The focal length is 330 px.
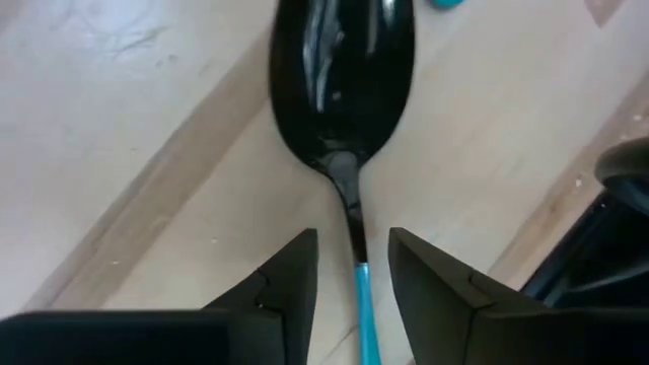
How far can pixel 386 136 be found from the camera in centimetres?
10.5

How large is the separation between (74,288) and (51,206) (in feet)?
0.085

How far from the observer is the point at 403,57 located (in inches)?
3.98

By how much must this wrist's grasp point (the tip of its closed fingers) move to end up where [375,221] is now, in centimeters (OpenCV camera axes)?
(0.7, -0.6, 0.8)

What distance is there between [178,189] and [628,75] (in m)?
0.175

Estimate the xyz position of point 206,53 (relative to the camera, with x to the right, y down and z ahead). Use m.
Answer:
(-0.034, -0.038, 0.092)

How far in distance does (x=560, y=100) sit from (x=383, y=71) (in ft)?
0.255

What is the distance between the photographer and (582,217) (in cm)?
14.1

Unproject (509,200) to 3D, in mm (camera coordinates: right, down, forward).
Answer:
(73, 6, 130)

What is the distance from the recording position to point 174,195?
0.323ft

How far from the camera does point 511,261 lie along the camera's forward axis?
0.137 metres

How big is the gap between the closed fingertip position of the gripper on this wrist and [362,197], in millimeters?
16

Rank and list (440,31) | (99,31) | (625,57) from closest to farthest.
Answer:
(99,31) → (440,31) → (625,57)

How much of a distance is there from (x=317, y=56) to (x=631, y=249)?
0.162 metres

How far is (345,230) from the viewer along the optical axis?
0.115 m

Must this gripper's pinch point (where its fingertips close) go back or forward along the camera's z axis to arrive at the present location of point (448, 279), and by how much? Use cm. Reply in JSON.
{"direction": "back", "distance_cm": 4.0}

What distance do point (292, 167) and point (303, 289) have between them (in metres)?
0.043

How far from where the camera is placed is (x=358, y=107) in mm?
99

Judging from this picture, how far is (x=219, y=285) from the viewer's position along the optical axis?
10.8 cm

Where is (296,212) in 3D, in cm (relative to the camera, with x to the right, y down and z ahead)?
(-1.0, 0.9, 10.9)

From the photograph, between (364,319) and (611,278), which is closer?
(364,319)

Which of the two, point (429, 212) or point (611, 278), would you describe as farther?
point (611, 278)

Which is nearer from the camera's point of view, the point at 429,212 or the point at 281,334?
the point at 281,334

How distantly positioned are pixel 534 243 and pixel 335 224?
0.294 feet

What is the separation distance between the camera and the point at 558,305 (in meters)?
0.148

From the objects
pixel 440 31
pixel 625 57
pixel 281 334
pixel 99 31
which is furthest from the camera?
pixel 625 57

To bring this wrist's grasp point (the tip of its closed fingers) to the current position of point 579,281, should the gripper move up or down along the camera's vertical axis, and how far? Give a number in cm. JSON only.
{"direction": "down", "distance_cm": 2.4}
